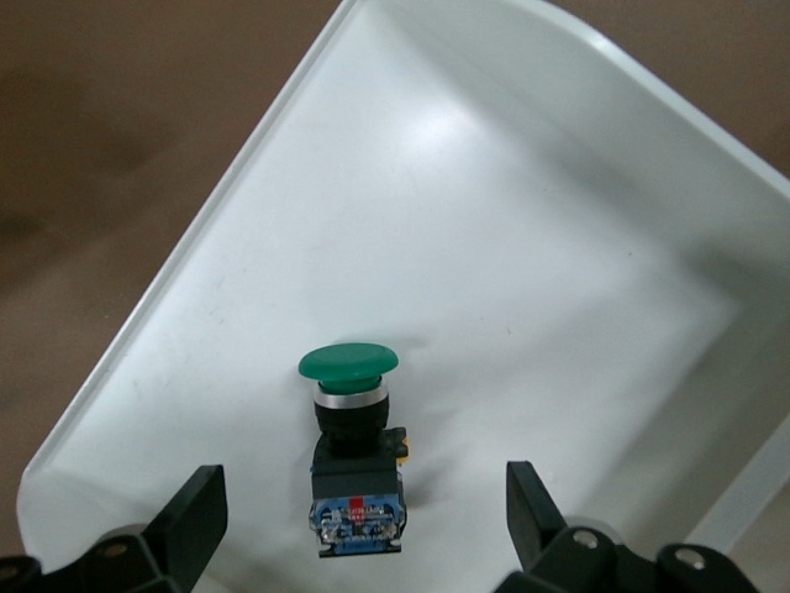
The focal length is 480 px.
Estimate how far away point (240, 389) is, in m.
0.203
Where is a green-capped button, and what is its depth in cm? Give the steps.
Position in the image: (347, 370)
Endpoints: (299, 369), (393, 369)
Size in pixels = 393 − 299 = 94 px
Physical size ≈ 3.4 cm
Distance = focal length × physical size / size in pixels = 480 × 3.4 / 94 = 17.4 cm
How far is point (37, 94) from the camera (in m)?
0.197
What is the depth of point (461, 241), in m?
0.200
